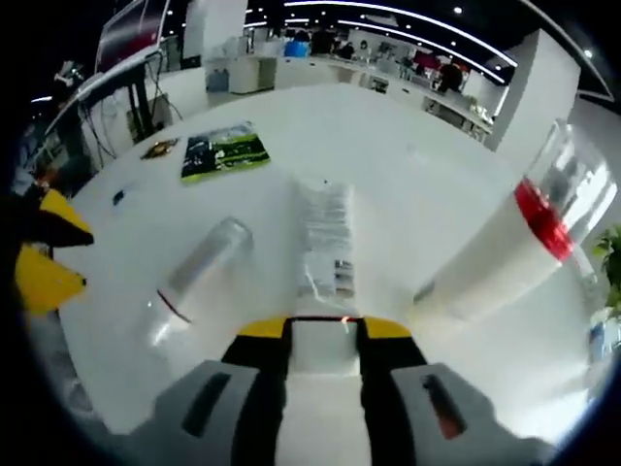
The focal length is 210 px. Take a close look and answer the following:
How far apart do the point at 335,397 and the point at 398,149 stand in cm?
36.9

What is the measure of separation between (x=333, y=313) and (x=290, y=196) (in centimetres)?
13.5

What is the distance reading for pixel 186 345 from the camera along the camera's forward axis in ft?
0.334

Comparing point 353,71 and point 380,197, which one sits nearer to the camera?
point 380,197

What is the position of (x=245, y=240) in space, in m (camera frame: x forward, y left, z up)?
(0.140, 0.056, -0.009)

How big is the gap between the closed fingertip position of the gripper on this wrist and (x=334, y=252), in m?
0.040

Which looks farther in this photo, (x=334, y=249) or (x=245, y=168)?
(x=245, y=168)

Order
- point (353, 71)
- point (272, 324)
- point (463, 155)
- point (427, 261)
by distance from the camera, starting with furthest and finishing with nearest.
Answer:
point (353, 71), point (463, 155), point (427, 261), point (272, 324)

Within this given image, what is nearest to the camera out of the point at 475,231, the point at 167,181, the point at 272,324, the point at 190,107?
the point at 272,324

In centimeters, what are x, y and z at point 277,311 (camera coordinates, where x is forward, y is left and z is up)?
(13.3, 3.2, -5.9)

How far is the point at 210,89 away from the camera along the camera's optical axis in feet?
9.394

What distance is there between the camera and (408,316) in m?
0.141

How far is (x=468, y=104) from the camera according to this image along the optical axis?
195.6cm

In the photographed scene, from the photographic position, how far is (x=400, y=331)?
0.085 metres

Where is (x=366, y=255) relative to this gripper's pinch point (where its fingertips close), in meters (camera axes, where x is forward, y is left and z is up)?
(0.048, -0.028, 0.031)

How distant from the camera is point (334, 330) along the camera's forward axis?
101mm

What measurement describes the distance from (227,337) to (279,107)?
45.2cm

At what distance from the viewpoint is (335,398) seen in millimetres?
98

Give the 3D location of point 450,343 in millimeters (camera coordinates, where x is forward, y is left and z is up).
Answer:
(128, -110, -99)

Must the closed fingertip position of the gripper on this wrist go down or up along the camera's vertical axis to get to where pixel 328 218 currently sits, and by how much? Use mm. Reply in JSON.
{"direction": "up", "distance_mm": 63}

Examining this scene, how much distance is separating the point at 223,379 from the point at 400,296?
14.4 centimetres

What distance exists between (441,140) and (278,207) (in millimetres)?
504

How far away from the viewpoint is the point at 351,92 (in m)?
0.620

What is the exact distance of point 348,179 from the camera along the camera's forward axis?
0.245 m

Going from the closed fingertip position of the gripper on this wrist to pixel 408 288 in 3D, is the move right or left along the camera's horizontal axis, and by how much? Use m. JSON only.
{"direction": "right", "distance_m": 0.063}

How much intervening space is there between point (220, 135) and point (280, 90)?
366 mm
